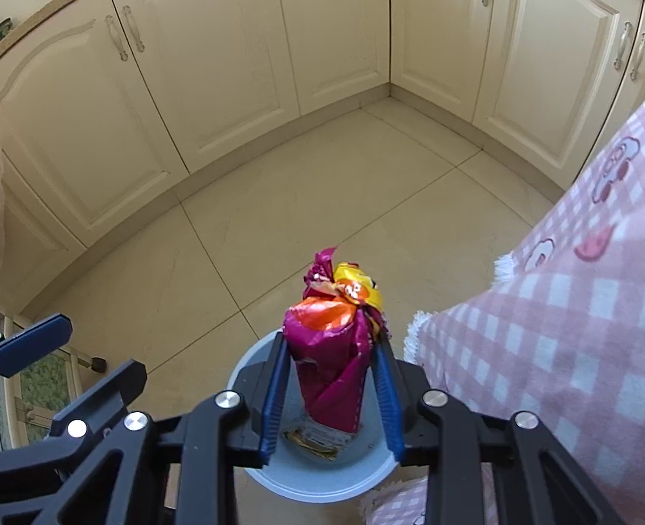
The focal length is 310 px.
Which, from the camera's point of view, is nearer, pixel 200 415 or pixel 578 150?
pixel 200 415

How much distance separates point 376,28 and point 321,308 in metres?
1.15

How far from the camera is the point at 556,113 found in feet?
1.97

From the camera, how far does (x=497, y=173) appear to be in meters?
0.89

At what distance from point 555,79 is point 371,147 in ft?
2.14

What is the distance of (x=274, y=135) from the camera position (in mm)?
1000

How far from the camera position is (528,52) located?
1.817 feet

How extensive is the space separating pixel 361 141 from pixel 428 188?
1.007 feet

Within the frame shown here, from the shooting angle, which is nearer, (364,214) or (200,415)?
(200,415)

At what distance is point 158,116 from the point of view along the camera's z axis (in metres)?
0.69

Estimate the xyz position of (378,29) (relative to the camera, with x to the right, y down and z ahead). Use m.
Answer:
(0.198, -0.837, 0.873)

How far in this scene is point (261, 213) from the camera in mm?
884

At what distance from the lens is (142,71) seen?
1.881ft

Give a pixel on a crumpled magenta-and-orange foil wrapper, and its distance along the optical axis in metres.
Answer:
(331, 354), 0.109 metres

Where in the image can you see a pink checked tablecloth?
[617, 309]

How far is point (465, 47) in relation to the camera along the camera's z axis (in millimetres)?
717

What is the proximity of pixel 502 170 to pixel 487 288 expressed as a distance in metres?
0.47

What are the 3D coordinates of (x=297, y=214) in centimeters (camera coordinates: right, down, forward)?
(-7.0, -13.5, 86.7)
